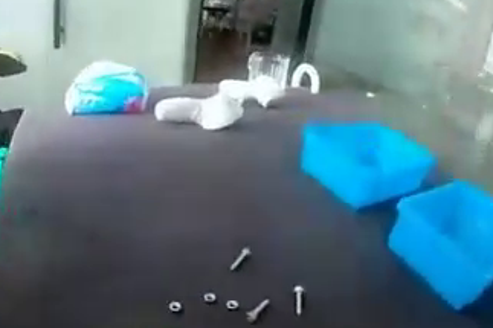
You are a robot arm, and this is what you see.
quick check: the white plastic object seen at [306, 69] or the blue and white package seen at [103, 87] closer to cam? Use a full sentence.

From the camera's viewpoint, the closer of the white plastic object seen at [306, 69] and the blue and white package seen at [103, 87] is the blue and white package.

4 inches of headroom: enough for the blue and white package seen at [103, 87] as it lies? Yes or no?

yes

